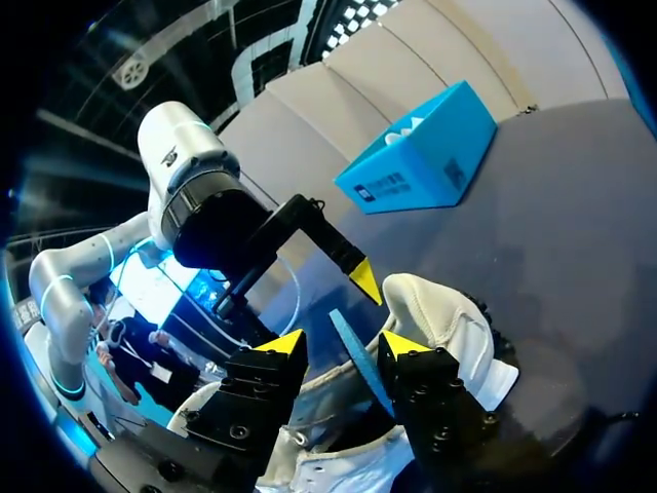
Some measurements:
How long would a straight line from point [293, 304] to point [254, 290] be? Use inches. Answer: 60.4
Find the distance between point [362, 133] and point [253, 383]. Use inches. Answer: 80.9
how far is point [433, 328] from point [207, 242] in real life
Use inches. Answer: 5.7
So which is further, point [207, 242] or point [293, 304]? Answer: point [293, 304]
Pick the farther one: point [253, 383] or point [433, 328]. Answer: point [433, 328]
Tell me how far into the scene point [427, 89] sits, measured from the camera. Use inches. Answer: 65.0
